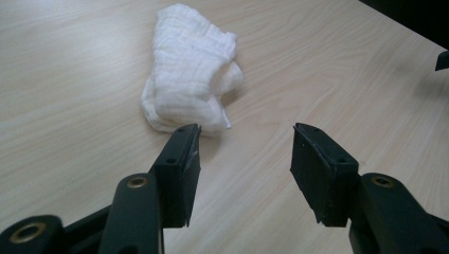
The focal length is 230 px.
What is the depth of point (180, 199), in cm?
7.3
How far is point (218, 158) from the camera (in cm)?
20.2
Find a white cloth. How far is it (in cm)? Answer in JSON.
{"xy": [195, 71], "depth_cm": 19.3}
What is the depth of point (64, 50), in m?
0.242
